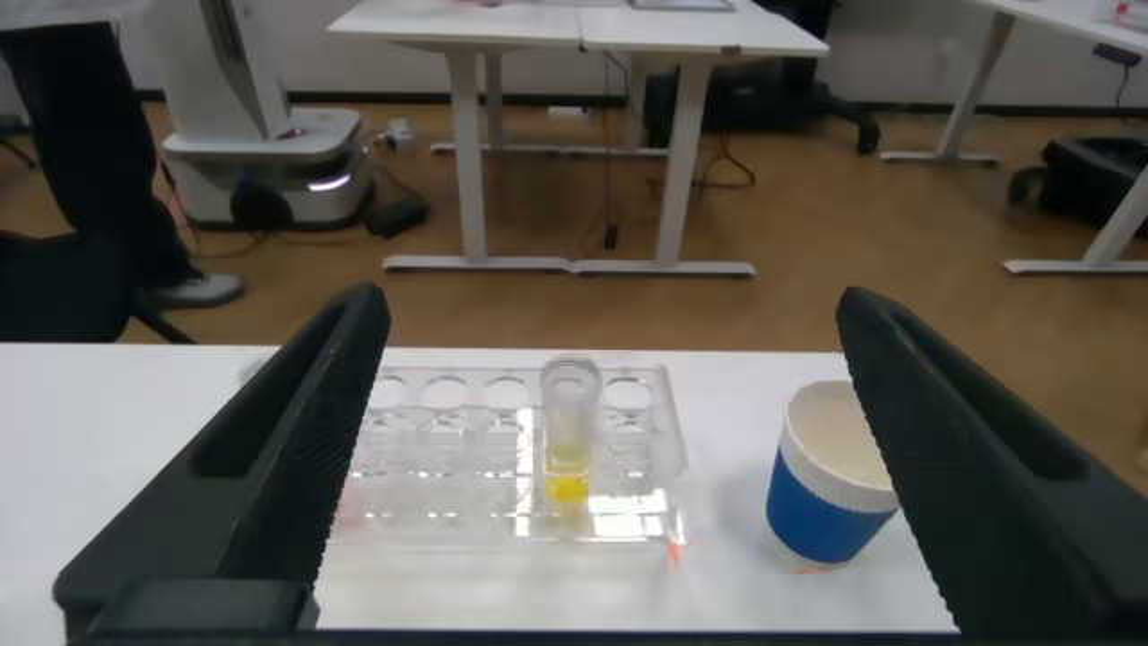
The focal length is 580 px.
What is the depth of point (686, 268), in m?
1.839
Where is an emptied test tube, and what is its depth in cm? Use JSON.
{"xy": [571, 377], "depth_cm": 29.1}
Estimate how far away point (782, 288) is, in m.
1.827
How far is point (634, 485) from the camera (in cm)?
33.6
